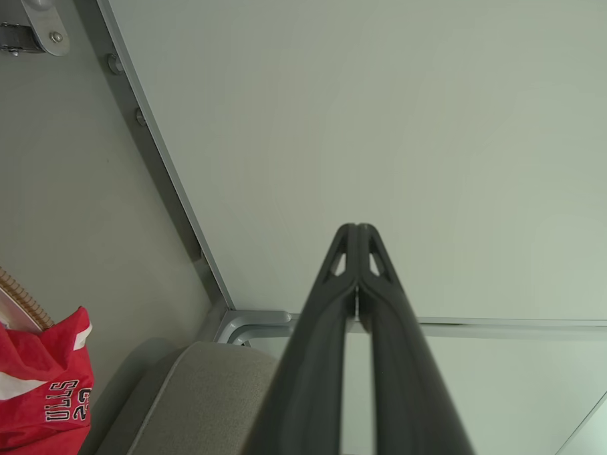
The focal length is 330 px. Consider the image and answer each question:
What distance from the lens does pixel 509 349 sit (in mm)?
851

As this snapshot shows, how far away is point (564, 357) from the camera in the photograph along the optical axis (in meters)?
0.832

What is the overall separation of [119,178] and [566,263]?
3.121ft

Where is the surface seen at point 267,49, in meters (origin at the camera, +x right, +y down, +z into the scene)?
(-0.056, -0.286, 0.516)

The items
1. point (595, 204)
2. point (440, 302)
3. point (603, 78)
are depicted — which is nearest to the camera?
point (603, 78)

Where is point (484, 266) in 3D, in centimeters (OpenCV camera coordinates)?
(41.6, 9.2, 70.0)

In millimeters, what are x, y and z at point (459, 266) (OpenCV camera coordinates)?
(364, 91, 716)

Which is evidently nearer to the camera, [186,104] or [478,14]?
[478,14]

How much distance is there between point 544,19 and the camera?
0.392 meters

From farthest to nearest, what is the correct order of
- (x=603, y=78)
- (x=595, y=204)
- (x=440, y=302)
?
(x=440, y=302), (x=595, y=204), (x=603, y=78)

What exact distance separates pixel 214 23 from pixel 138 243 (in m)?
0.460

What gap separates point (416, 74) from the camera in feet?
1.592

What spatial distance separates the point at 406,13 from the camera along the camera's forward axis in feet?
1.436

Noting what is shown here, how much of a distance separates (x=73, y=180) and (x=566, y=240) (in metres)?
0.935

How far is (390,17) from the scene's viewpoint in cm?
44.7

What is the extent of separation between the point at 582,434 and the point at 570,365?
1.720 feet

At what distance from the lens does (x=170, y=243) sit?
82.6 cm

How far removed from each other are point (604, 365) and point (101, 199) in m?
1.333

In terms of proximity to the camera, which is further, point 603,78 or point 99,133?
point 99,133

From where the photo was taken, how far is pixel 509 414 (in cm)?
106.1

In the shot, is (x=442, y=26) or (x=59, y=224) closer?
(x=442, y=26)

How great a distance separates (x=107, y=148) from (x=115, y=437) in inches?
20.03

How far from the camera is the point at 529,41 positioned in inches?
16.29
